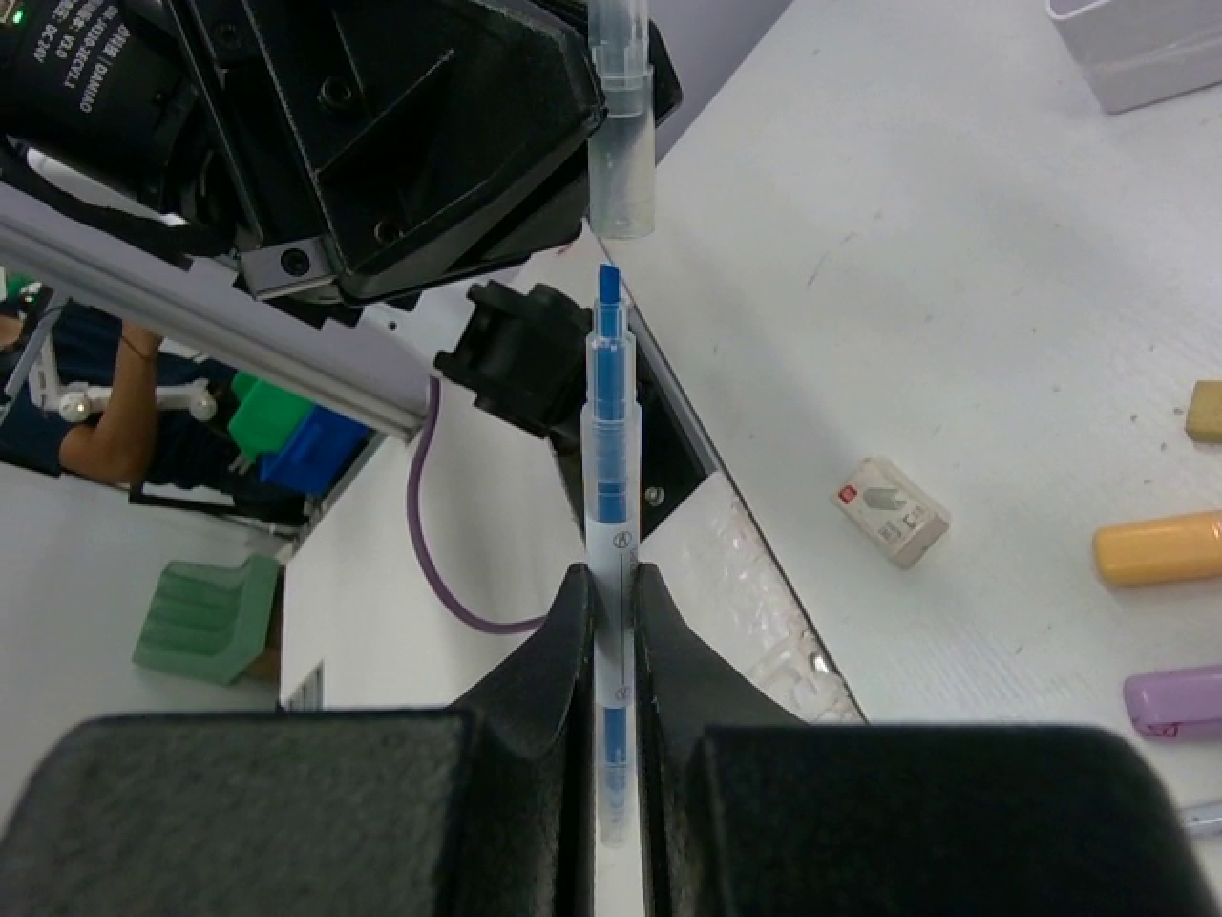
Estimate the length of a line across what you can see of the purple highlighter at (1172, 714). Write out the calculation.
Real span: about 2.4 cm
Opposite edges: (1172, 671), (1172, 740)
Apparent span = 740 - 671 = 69 px
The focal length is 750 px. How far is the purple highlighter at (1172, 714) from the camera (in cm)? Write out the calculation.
Distance from the camera = focal length * real span / apparent span = 750 * 2.4 / 69 = 26.1 cm
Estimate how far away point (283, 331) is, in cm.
73.7
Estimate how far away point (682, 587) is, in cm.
46.3
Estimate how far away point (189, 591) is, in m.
2.48
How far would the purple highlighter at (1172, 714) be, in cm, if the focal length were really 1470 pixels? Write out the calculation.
Distance from the camera = focal length * real span / apparent span = 1470 * 2.4 / 69 = 51.1 cm
